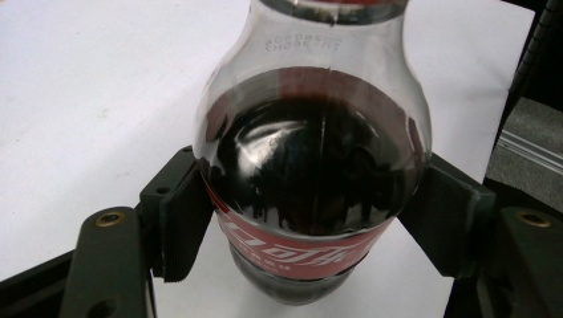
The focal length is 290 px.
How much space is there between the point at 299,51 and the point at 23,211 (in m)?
0.223

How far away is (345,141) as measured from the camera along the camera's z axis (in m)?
0.066

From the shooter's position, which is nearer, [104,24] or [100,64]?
[100,64]

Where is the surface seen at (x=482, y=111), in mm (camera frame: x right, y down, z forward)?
(179, -42, 255)

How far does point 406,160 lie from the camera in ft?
0.243

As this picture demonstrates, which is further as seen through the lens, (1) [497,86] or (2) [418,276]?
(1) [497,86]

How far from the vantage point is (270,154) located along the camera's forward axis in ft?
0.220

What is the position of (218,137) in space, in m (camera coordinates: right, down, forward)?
(-0.016, -0.006, 0.073)

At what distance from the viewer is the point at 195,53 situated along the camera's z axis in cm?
28.0

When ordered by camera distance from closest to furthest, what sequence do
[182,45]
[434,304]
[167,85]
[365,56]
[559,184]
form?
[365,56]
[434,304]
[167,85]
[182,45]
[559,184]

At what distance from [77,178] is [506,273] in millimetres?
240

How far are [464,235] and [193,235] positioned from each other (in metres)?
0.076

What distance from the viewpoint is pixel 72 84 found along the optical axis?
0.251 m

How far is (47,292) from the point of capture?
0.204ft

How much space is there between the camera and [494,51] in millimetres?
303

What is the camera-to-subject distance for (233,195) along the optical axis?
72 millimetres

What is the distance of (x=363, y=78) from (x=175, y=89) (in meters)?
0.224

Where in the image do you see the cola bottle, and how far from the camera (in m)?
[312,166], 0.066 m
